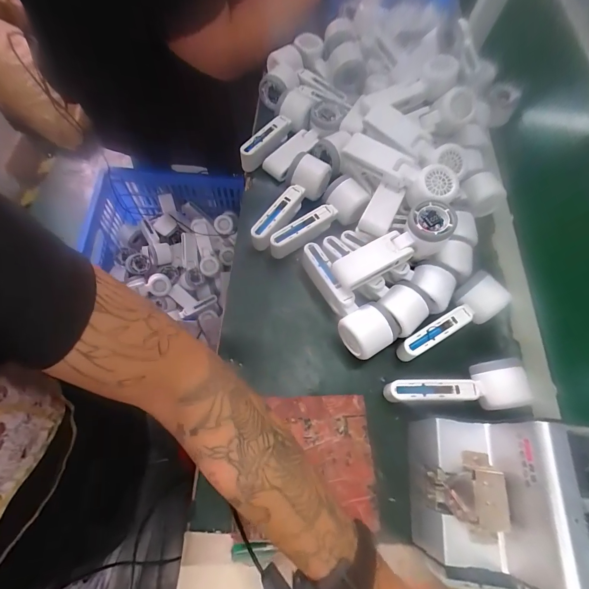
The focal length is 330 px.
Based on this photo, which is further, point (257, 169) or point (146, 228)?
point (146, 228)

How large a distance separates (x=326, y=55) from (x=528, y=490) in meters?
0.67

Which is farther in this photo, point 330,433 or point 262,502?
point 330,433

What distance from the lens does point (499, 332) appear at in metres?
0.46

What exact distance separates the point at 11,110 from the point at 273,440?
1.68 m

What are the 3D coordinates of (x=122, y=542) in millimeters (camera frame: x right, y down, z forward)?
(-221, 319, 425)

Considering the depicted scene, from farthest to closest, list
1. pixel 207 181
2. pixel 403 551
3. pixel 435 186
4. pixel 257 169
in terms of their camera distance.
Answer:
pixel 207 181
pixel 257 169
pixel 435 186
pixel 403 551

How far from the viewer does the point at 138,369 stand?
0.786 feet

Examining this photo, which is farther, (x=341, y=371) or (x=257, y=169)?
(x=257, y=169)

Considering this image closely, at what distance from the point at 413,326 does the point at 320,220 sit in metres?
0.19

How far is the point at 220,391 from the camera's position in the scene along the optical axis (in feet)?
0.83

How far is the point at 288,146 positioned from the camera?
50.6 centimetres

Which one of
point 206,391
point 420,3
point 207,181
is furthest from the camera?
point 207,181

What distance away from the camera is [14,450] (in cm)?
22.4

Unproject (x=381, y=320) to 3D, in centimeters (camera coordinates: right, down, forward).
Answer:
(10.2, 3.1, 39.0)

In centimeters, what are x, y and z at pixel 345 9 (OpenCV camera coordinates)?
(9.7, -53.7, 62.1)

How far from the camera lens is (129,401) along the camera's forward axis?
0.26m

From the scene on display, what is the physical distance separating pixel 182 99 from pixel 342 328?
0.73 meters

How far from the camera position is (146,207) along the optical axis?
0.94 meters

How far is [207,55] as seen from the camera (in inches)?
19.30

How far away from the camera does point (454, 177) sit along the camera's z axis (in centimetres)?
43.5

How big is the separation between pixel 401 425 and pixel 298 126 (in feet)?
1.48

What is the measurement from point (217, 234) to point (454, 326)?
0.68 m
